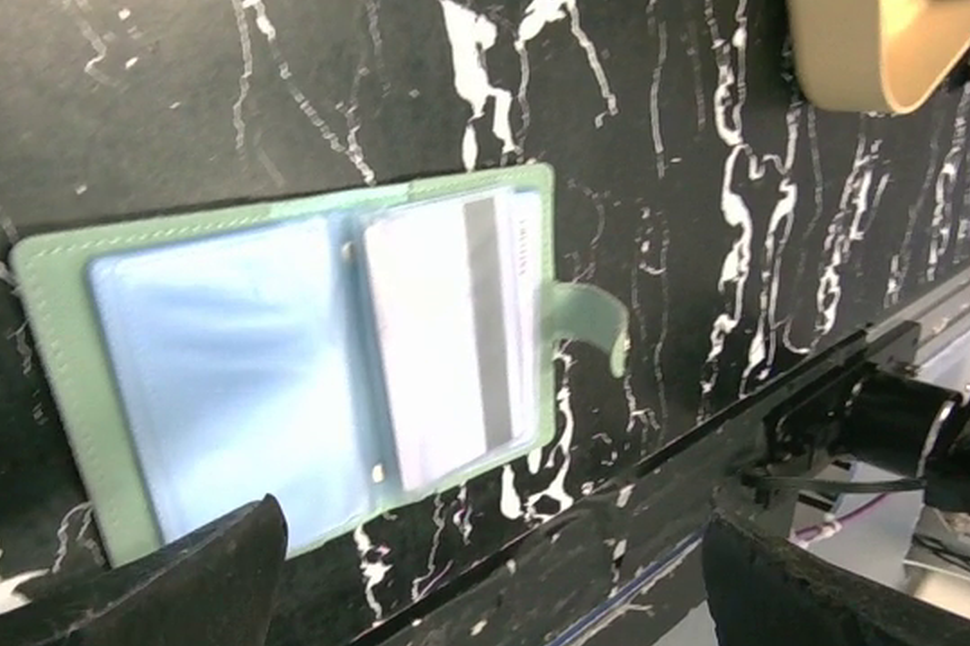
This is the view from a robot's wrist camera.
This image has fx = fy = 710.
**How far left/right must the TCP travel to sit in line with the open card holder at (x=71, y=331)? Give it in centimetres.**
The TCP must translate sideways to align with the open card holder, by 9.4 cm left.

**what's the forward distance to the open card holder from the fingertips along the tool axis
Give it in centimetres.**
Looking down the gripper's axis, the fingertips are behind the open card holder by 3.4 cm.

